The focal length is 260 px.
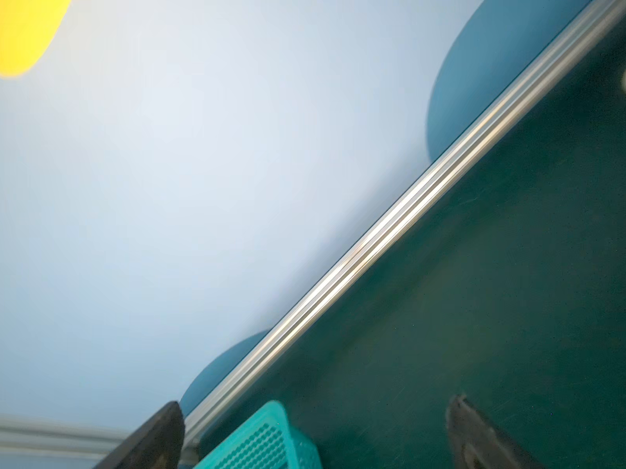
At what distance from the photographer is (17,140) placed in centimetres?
26.4

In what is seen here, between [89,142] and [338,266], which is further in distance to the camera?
[338,266]

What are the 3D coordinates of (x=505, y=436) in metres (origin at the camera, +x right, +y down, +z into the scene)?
(0.053, 0.052, 0.070)

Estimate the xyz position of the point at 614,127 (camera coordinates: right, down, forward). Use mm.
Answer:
(389, -129, 341)

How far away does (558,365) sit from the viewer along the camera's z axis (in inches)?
10.54

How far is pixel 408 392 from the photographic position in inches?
13.67

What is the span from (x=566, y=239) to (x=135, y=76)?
0.510 meters

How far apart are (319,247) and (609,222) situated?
0.365m

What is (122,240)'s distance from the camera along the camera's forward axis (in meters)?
0.345

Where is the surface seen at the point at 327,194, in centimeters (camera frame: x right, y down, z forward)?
(2.2, -5.6, 40.3)

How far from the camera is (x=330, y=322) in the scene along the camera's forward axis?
1.606ft

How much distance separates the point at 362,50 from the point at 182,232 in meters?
0.314

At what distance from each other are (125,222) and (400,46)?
39.5 centimetres

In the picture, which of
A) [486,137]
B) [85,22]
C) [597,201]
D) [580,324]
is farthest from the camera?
[486,137]

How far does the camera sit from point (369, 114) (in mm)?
352

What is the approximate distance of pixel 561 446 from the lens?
239mm

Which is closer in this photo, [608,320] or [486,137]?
[608,320]

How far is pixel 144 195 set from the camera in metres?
0.327

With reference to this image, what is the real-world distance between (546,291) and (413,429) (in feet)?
0.732

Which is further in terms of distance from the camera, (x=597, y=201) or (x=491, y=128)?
(x=491, y=128)

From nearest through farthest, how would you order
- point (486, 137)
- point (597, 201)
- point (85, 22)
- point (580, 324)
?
point (85, 22) < point (580, 324) < point (597, 201) < point (486, 137)

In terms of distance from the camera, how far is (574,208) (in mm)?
326

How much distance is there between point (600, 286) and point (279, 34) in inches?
16.62
